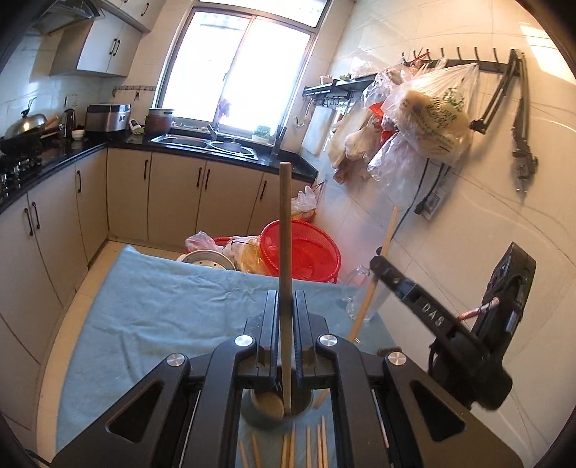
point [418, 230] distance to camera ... 24.3 inches.
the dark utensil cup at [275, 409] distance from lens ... 8.4 inches.
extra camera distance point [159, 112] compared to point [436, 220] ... 26.9 inches.
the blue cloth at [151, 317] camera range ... 13.6 inches.
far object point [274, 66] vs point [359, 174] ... Point [274, 66].
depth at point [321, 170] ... 53.4 inches.
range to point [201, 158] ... 47.5 inches.
